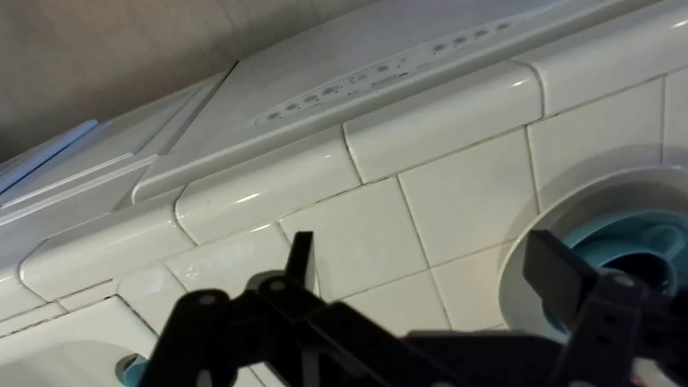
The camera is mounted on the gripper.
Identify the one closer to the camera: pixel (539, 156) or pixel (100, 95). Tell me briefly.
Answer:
That's pixel (539, 156).
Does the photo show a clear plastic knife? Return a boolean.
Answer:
false
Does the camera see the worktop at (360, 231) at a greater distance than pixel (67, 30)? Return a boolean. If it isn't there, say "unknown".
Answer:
false
